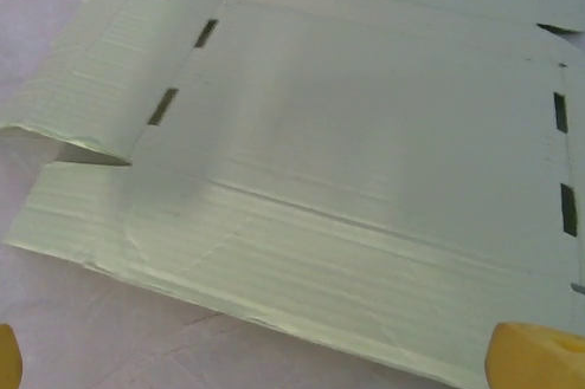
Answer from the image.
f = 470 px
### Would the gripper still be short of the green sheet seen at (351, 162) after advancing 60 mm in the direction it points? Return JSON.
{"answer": true}

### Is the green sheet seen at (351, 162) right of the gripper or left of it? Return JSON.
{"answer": "right"}

